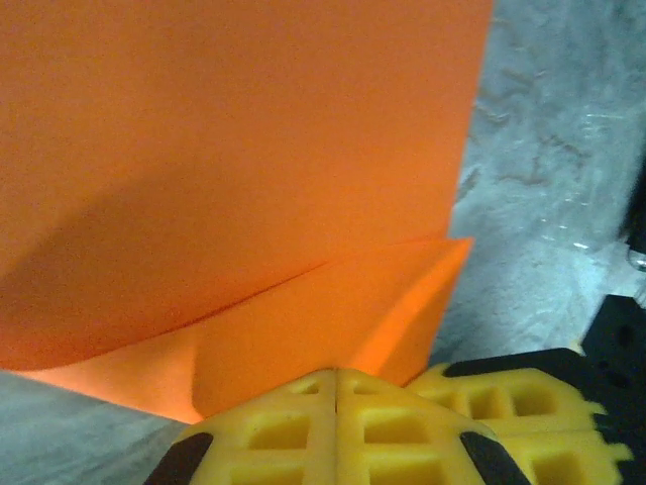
**What's the distance from my viewpoint to the point at (539,442)?**
91 millimetres.

**Need the farther of the point at (454,381) and the point at (265,176) from the camera.**
The point at (454,381).

**Is the point at (459,19) nearer the camera than the point at (574,259), or is it the reverse?**
The point at (459,19).

**Report the depth value at the point at (310,326).**
84 millimetres.

**Work out how far the point at (622,81) is from the camera's viewpoint.**
183 millimetres.

**If you measured straight from the point at (539,442) to the point at (459,19) with a ruler, what would you get?**
99 millimetres.

